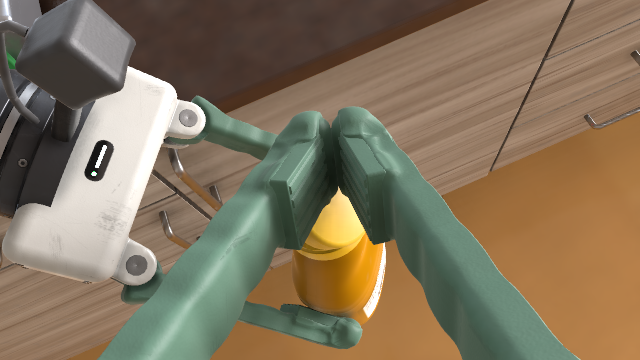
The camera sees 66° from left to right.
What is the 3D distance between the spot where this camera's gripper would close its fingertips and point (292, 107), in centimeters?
45.3

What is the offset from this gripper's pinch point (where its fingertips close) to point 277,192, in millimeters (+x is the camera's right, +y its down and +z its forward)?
(-18, 15, -37)

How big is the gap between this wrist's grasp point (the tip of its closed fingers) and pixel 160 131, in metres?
0.098

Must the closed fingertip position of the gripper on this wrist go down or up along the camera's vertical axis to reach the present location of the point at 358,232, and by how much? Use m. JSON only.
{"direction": "down", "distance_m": 0.032}

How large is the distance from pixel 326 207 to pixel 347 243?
16 millimetres

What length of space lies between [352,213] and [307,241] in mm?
21

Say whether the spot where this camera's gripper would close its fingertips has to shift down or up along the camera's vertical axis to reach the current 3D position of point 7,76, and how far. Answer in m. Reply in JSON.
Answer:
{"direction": "up", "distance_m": 0.025}

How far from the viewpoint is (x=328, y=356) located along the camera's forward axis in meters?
1.245

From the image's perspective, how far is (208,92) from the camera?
52.4cm

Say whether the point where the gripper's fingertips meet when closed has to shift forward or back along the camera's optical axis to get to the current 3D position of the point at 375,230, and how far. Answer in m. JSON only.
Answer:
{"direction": "back", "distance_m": 0.033}

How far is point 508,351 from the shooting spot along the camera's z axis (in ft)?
0.273

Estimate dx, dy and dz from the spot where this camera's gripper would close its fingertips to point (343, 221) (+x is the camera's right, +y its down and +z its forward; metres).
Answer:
(0.003, 0.027, 0.011)

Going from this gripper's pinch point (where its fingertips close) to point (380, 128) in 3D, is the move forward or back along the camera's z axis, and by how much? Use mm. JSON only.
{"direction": "back", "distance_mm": 21}

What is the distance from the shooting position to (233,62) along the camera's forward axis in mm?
533

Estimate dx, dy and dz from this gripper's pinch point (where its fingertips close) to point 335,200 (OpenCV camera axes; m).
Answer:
(0.000, 0.019, 0.011)

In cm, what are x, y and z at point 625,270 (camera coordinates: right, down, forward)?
(76.2, 22.6, 121.9)

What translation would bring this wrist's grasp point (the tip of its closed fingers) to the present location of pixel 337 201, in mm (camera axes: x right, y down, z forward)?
(1, 20, 11)

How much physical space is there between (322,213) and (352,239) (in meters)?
0.017

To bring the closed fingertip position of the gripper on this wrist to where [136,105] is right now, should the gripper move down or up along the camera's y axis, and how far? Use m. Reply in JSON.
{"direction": "up", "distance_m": 0.023}

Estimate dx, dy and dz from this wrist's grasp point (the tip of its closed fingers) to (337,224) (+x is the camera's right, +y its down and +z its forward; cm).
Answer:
(0.1, 2.8, 1.0)
